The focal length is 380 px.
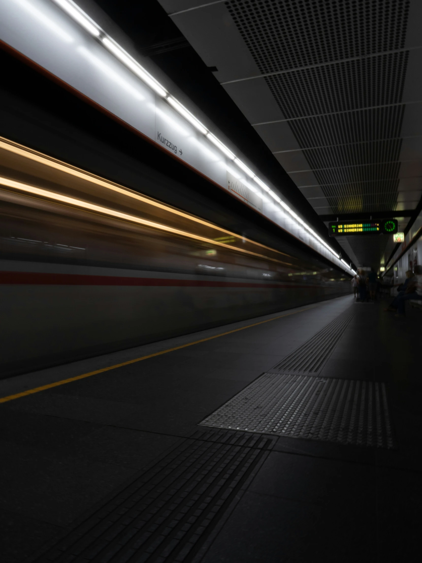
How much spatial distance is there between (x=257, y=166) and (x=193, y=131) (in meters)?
5.50

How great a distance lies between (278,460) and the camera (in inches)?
82.7

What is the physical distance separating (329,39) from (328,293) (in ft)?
74.7

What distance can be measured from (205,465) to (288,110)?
636 cm

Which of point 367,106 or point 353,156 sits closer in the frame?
point 367,106

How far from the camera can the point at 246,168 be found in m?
10.0

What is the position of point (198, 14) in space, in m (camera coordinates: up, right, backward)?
(3.07, -0.15, -4.37)

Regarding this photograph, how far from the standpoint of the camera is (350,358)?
489cm

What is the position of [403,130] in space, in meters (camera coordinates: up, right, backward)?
(3.03, 3.87, -7.63)

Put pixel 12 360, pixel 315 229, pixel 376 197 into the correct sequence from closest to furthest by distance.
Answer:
pixel 12 360 → pixel 376 197 → pixel 315 229

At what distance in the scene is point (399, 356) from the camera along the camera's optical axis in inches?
195

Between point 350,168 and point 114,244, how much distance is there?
7.54 m

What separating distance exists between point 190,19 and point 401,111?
170 inches

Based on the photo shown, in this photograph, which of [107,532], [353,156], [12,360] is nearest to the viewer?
[107,532]

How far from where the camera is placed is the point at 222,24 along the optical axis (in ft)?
14.8

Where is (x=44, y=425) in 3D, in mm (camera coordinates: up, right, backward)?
(-969, -1122, -2562)

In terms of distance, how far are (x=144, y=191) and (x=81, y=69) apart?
187cm

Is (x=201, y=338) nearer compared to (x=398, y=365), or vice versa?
(x=398, y=365)

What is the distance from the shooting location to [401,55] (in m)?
5.06

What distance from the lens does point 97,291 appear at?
4.77 meters

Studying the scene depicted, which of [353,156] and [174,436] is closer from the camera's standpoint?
[174,436]

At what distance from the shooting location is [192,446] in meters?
2.28

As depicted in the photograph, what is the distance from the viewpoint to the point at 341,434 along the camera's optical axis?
244 centimetres
